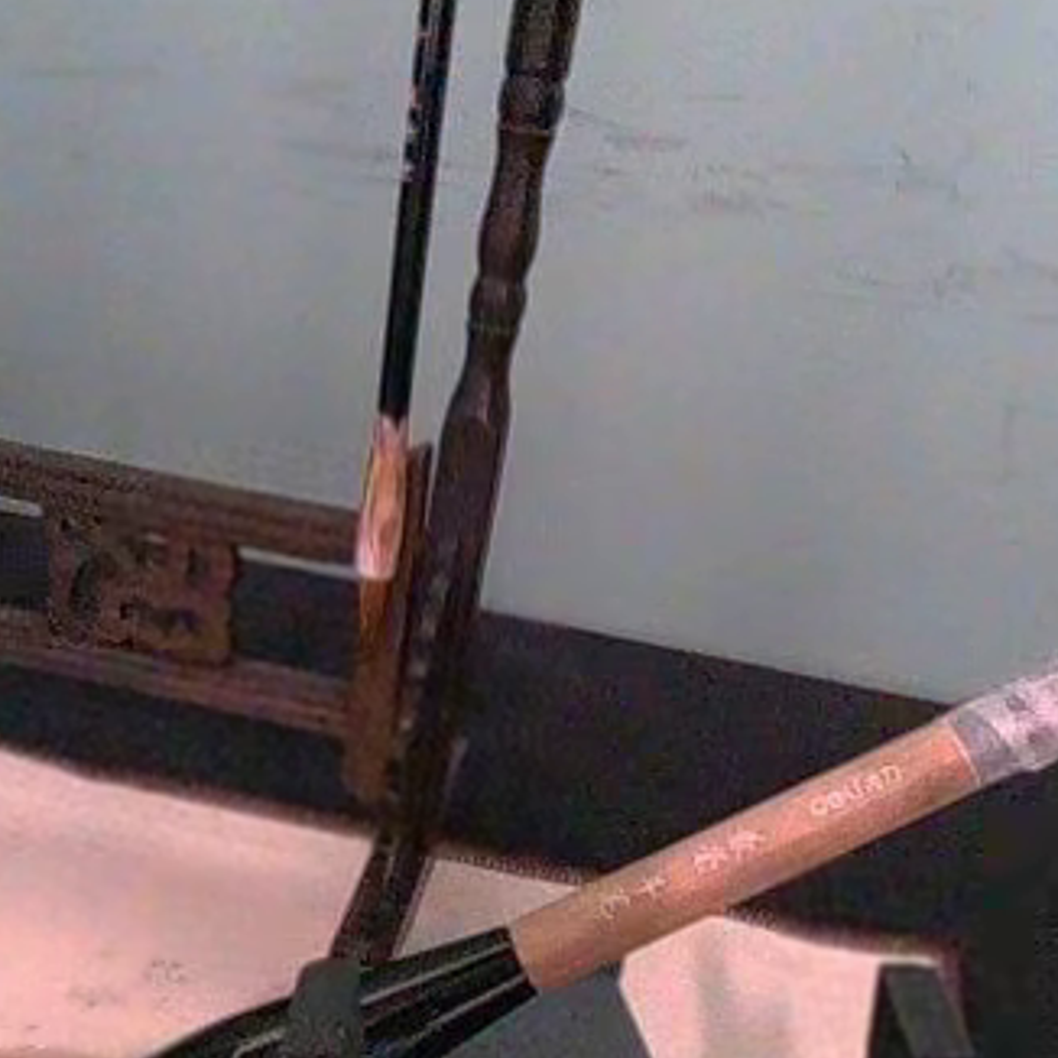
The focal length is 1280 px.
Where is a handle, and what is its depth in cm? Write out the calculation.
Pixel: (1017, 728)
Opposite edges: (818, 777), (852, 847)
Size in the image = sqrt((852 - 818)^2 + (847 - 777)^2) = 78 px
True size ≈ 1.3 cm
Depth = focal length * true size / size in the image = 1280 * 1.3 / 78 = 21.3 cm
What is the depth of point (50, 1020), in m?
0.288
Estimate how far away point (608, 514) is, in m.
0.478
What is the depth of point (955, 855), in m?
0.398
